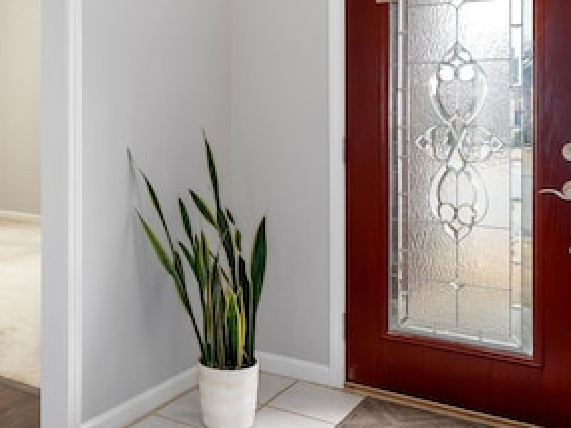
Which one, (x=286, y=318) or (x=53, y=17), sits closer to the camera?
(x=53, y=17)

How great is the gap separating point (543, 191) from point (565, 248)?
21cm

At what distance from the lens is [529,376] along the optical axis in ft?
9.46

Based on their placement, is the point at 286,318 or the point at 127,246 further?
the point at 286,318

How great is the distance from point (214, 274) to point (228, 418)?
513mm

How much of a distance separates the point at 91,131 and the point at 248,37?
3.48ft

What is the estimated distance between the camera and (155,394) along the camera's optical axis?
292cm

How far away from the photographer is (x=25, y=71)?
7790mm

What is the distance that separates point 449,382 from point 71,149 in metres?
1.70

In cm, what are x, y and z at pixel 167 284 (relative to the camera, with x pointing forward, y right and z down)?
(297, -48, 28)

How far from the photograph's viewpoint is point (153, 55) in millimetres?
2771

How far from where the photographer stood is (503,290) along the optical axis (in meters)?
2.91

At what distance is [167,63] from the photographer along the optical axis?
9.35 ft

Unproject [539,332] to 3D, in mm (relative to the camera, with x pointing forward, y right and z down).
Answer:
(2857, 887, 412)

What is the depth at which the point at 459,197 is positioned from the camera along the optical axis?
9.68 ft

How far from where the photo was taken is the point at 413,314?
3.08 metres

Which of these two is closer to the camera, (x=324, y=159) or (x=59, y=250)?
(x=59, y=250)

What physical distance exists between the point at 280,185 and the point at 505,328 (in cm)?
104

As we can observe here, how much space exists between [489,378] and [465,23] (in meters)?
1.33

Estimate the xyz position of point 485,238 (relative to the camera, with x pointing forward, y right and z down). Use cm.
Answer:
(291, 73, 8)

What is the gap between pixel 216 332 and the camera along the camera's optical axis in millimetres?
2702
